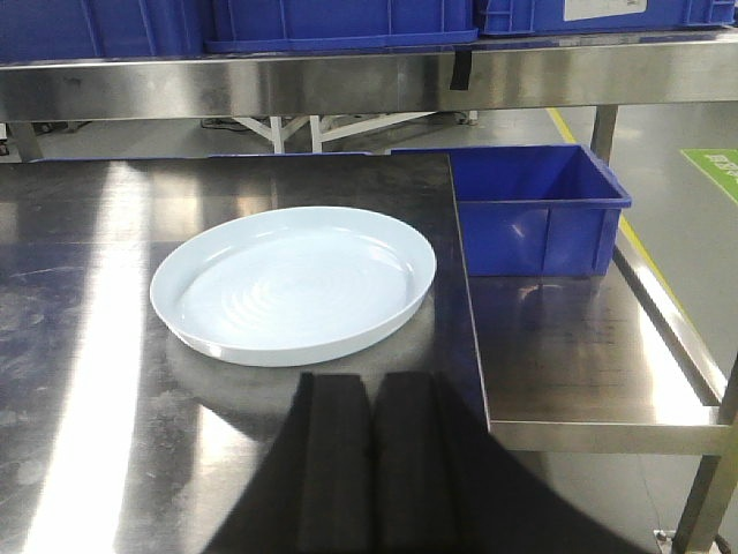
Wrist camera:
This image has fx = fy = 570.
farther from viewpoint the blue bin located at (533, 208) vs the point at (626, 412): The blue bin located at (533, 208)
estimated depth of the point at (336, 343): 30.5 cm
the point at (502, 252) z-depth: 111.5 cm
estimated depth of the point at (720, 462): 73.5 cm
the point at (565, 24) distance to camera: 72.0 cm
